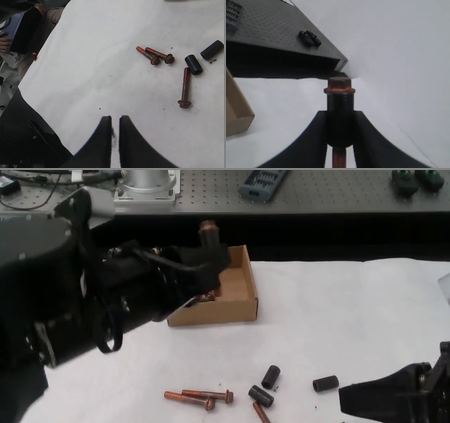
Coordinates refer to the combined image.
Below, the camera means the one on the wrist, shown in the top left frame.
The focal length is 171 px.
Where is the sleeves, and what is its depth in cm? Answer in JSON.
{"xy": [193, 64], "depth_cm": 29.7}
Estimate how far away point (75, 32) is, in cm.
60.3
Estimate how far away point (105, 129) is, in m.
0.09
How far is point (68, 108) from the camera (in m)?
0.46
